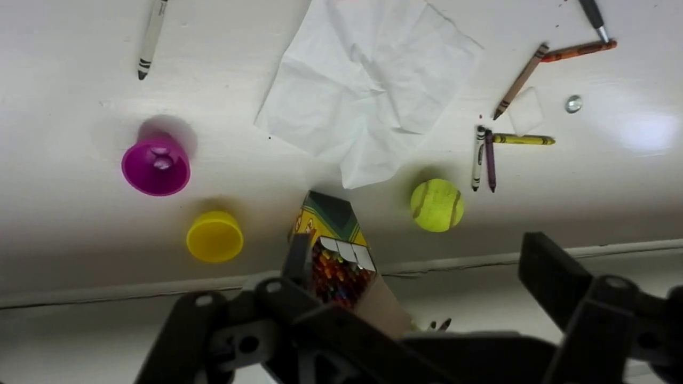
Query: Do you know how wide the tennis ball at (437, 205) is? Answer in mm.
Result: Around 59 mm.
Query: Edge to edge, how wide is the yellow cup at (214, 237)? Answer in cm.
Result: Around 5.7 cm.
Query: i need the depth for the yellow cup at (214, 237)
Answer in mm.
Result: Around 426 mm.
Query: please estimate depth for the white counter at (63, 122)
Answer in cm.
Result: Around 36.0 cm.
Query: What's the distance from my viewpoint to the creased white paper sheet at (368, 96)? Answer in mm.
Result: Around 393 mm.
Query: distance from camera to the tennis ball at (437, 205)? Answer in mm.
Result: Around 433 mm.
